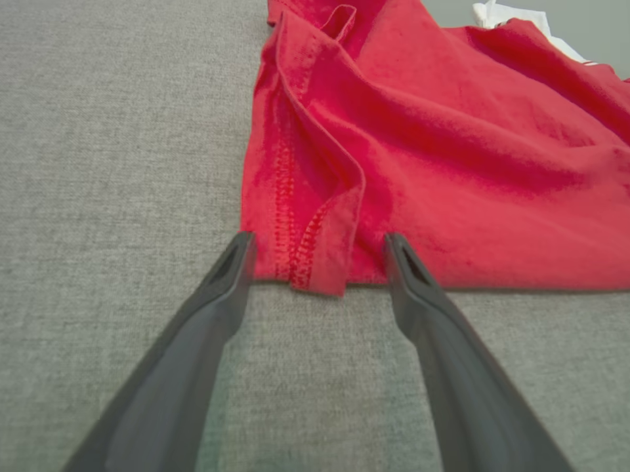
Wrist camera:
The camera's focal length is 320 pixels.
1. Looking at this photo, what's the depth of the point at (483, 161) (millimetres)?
142
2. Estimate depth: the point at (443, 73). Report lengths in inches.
7
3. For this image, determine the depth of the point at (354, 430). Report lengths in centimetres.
9
